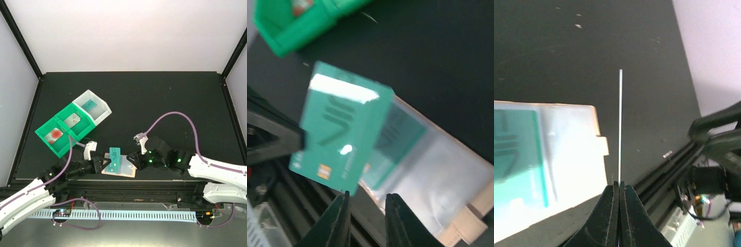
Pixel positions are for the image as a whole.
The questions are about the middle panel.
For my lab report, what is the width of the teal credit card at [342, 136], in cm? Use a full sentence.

The width across the teal credit card at [342, 136] works out to 5.5 centimetres.

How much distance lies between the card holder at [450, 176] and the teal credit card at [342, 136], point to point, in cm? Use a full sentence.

A straight line from the card holder at [450, 176] to the teal credit card at [342, 136] would be 10.9 centimetres long.

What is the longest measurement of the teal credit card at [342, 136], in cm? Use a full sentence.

Measured end to end, the teal credit card at [342, 136] is approximately 8.4 centimetres.

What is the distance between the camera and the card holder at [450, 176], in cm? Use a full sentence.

The distance between the lens and the card holder at [450, 176] is 19.0 centimetres.

